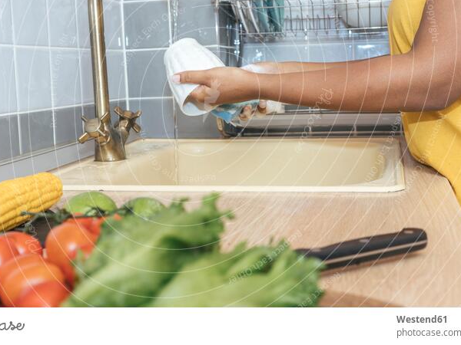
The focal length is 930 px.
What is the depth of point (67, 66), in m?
1.754
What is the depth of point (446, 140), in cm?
136.9
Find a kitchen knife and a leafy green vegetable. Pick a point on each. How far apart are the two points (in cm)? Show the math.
Kitchen knife: pixel (369, 248), depth ≈ 100.0 cm
Leafy green vegetable: pixel (190, 266), depth ≈ 91.7 cm
Gap in the image plane ≈ 19.2 cm
Depth gap = 100.0 − 91.7 = 8.3 cm
Distance = √(gap in the image plane² + depth gap²) = √(19.2² + 8.3²) = 20.9 cm
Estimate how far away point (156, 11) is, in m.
2.024
